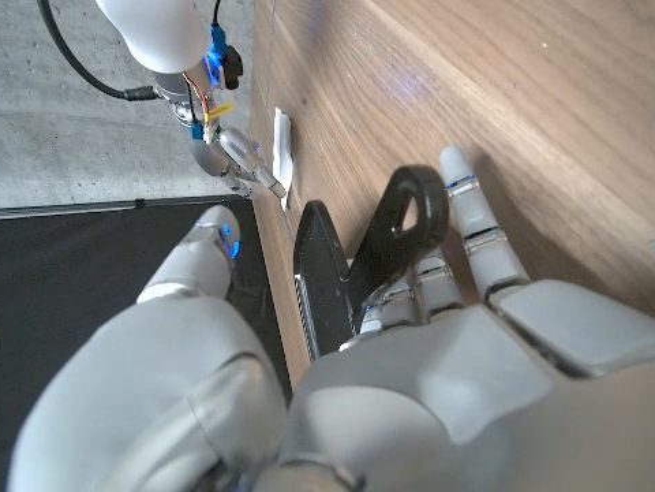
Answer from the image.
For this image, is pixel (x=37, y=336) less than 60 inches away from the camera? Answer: Yes.
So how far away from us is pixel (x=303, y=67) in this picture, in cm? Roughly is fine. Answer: 47
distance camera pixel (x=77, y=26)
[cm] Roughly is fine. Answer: 73
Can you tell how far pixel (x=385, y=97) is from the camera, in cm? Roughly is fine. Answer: 27
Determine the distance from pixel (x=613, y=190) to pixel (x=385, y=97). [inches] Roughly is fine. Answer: 7
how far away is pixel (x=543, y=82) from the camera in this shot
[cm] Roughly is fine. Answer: 14
